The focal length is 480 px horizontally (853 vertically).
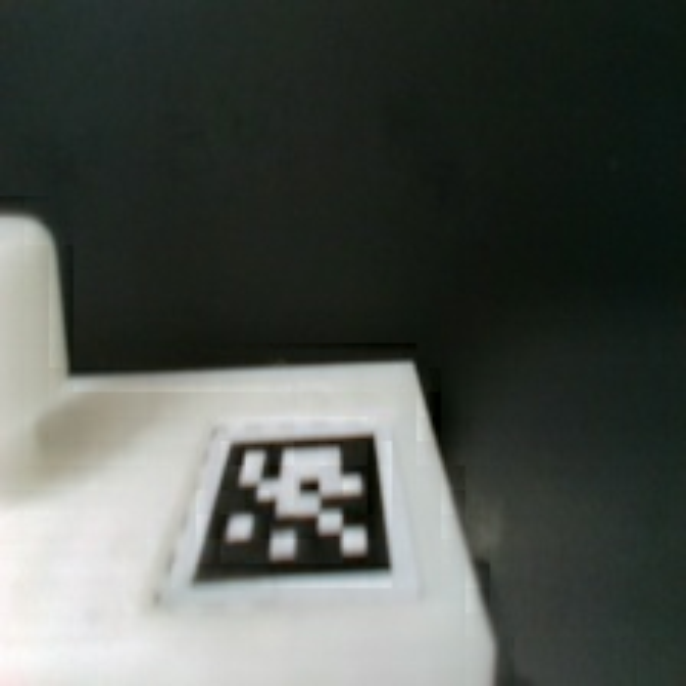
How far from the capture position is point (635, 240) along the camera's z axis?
0.088m

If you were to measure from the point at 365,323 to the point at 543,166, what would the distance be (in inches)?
1.39

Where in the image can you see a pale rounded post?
[26, 292]

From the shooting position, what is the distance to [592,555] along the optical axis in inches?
3.88

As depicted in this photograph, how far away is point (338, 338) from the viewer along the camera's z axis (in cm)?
9.2

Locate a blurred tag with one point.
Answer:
(298, 506)

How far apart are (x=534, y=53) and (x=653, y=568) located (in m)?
0.064

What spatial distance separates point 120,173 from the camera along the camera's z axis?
8.7cm

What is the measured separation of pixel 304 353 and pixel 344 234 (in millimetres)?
15

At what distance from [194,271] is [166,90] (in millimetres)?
18

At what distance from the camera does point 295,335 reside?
9.2 cm

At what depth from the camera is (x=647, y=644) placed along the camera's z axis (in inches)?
4.02

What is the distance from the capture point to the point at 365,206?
3.44 inches

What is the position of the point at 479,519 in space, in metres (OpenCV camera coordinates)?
(0.026, 0.021, 0.098)

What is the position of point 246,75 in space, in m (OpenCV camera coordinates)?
(-0.018, -0.026, 0.084)

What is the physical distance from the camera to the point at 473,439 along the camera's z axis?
0.095m
